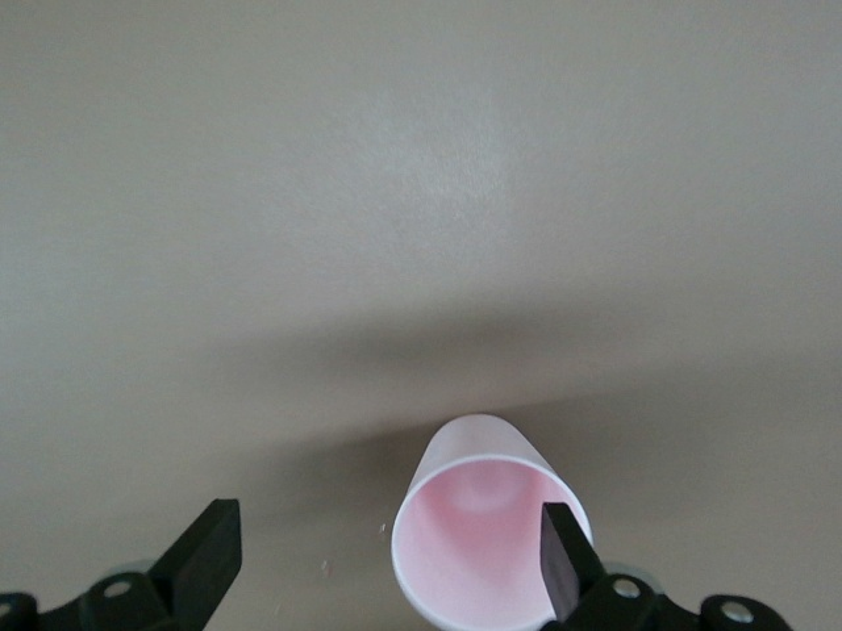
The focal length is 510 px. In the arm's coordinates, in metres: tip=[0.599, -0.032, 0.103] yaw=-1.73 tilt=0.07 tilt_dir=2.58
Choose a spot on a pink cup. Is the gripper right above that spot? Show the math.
Pink cup: at (475, 571)
Going straight down, the gripper lands at: (411, 406)
Gap right in the image ≈ 0.029 m
Gap up in the image ≈ -0.063 m
Image right, in the arm's axes = (cos(yaw), sin(yaw)) = (cos(-1.73), sin(-1.73)) = (-0.159, -0.987)
Image up, in the arm's axes = (-sin(yaw), cos(yaw)) = (0.987, -0.159)
Move = gap right * image right + gap up * image up = 0.029 * (-0.159, -0.987) + (-0.063) * (0.987, -0.159) = (-0.067, -0.019) m
Target = tip + move = (0.599, -0.032) + (-0.067, -0.019) = (0.532, -0.051) m
Distance to move = sqrt((-0.067)^2 + (-0.019)^2) = 0.070 m
Lined up (within 0.02 m)? 0.070 >= 0.02, so no
